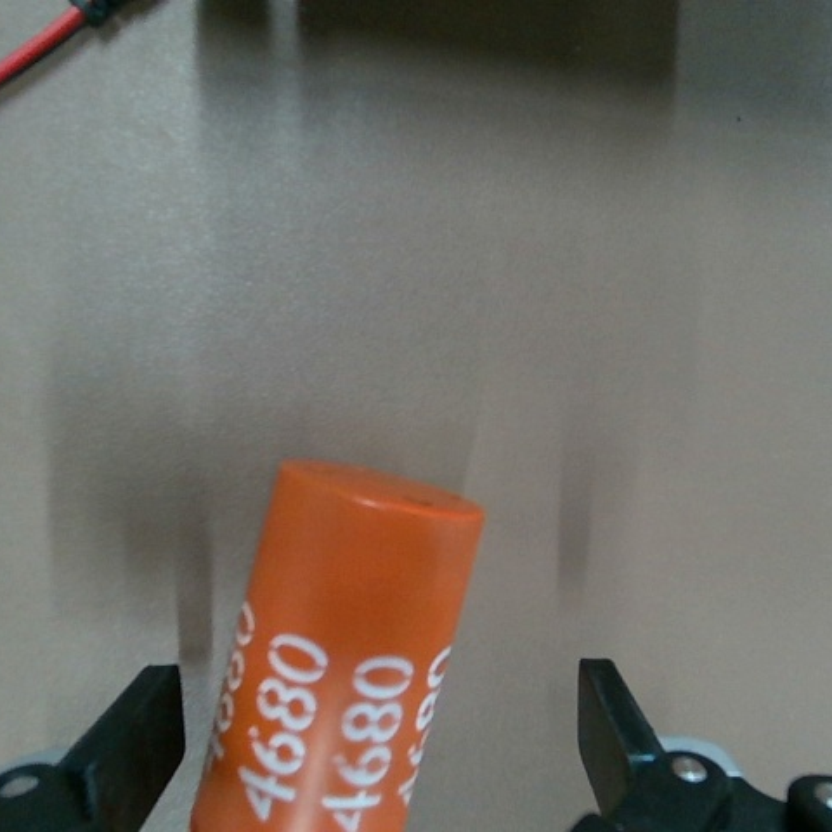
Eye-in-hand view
1. Please tell me the depth of the orange cylinder as seen from the camera. (Unit: millimetres)
Estimated at 125 mm.
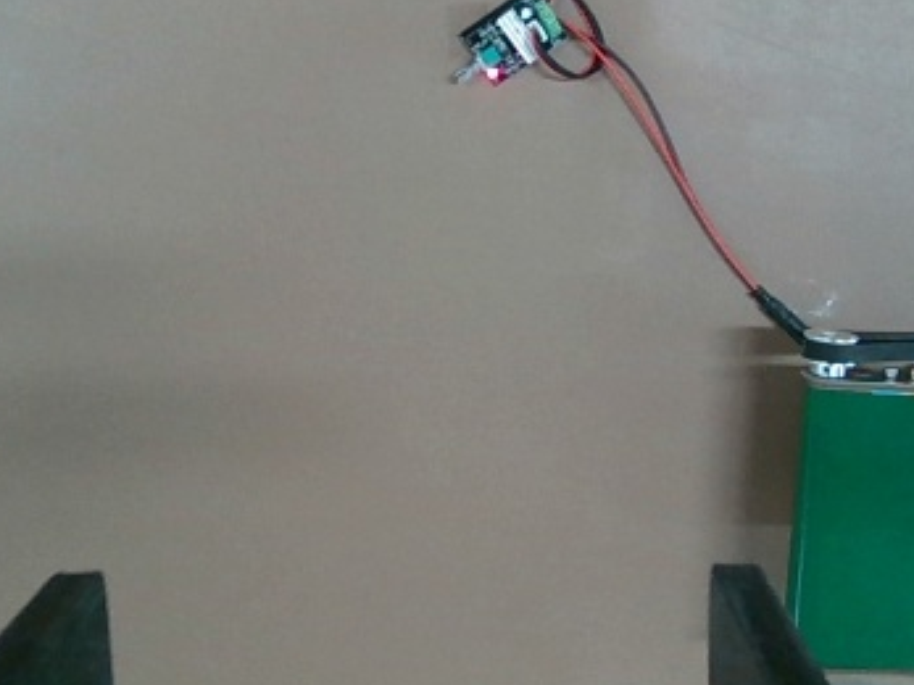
2. Please tell me the depth of the small circuit board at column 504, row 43 as seen from the camera. (Unit: millimetres)
Estimated at 561 mm.
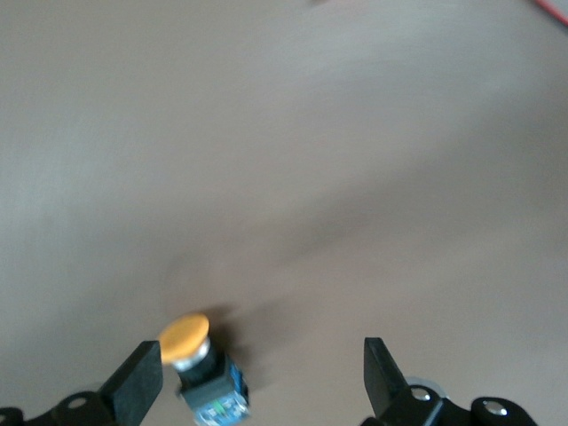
3. Please tell me the depth of the yellow button as seen from the camera. (Unit: millimetres)
Estimated at 225 mm.
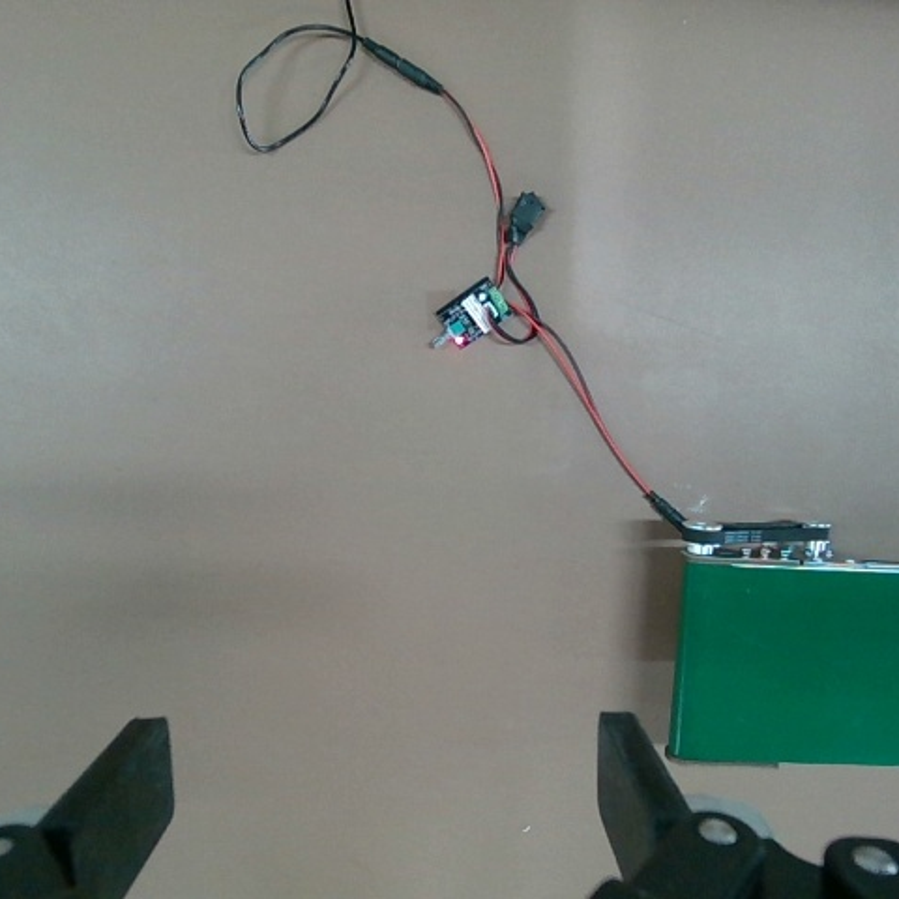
4. Please tell me the depth of the small circuit board at column 469, row 317 as seen from the camera. (Unit: millimetres)
Estimated at 558 mm.
